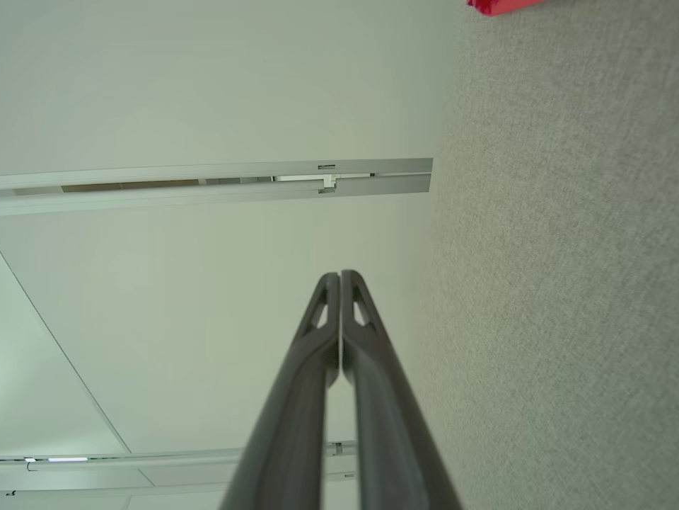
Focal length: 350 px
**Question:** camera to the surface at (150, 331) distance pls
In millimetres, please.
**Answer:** 927 millimetres.

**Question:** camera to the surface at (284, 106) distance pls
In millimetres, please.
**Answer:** 655 millimetres.

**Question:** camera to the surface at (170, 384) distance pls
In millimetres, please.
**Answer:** 1044 millimetres.

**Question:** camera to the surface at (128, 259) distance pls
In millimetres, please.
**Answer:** 806 millimetres.

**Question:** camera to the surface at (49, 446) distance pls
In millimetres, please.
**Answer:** 1174 millimetres.

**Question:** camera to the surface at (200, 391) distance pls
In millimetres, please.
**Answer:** 1067 millimetres.

